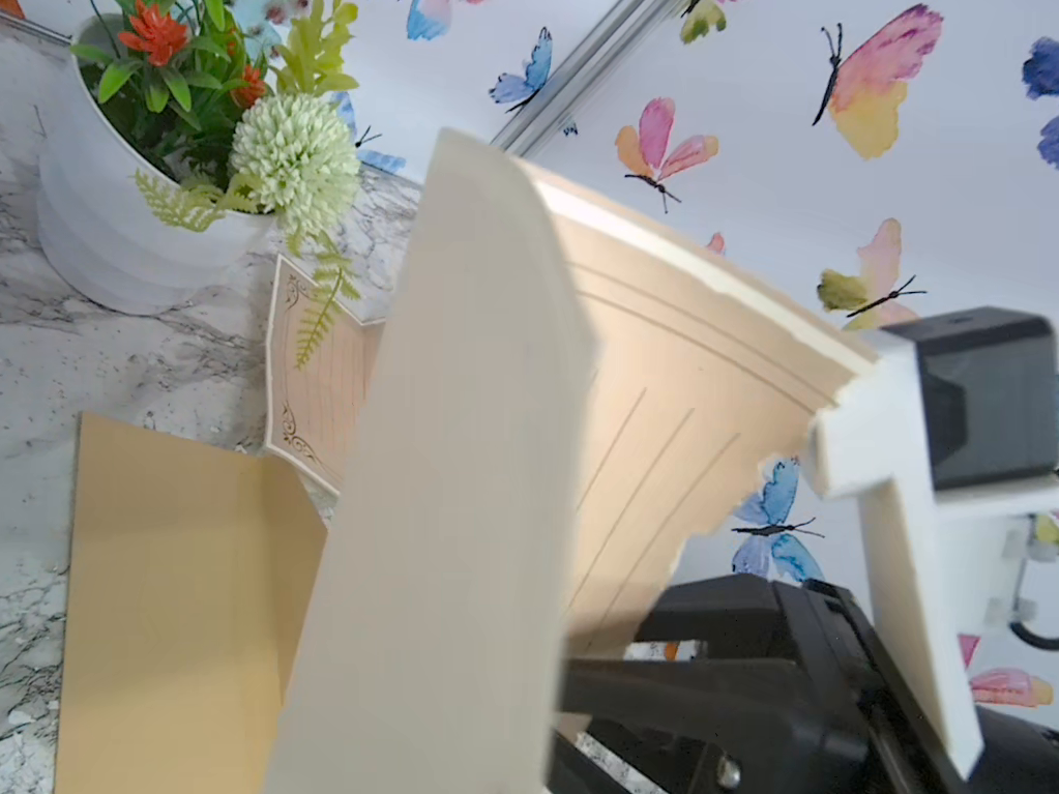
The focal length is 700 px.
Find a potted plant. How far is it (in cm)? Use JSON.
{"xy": [197, 150], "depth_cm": 38.8}
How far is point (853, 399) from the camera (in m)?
0.13
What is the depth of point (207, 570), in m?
0.40
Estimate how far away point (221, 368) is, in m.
0.48
